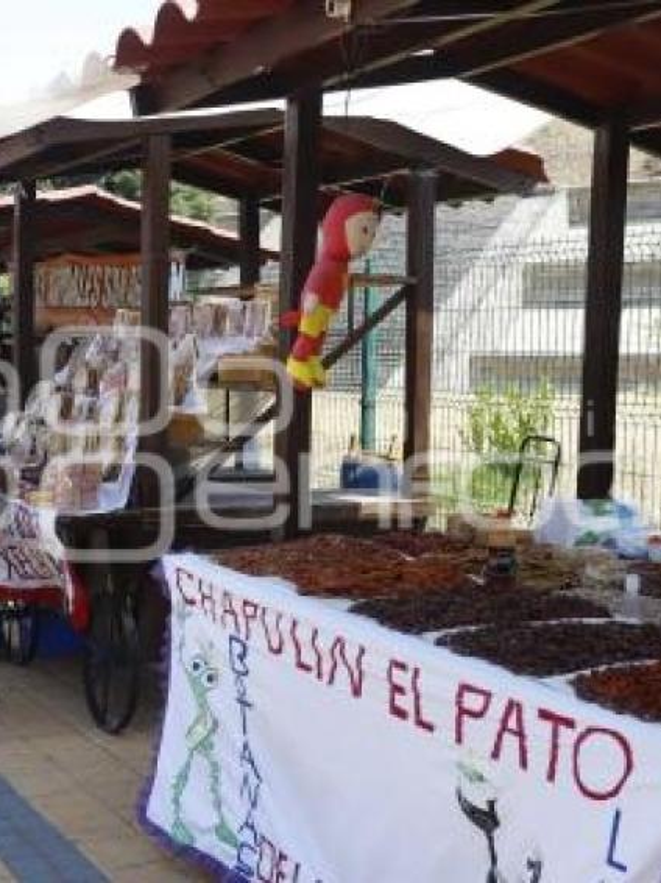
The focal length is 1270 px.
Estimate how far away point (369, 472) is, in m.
7.090
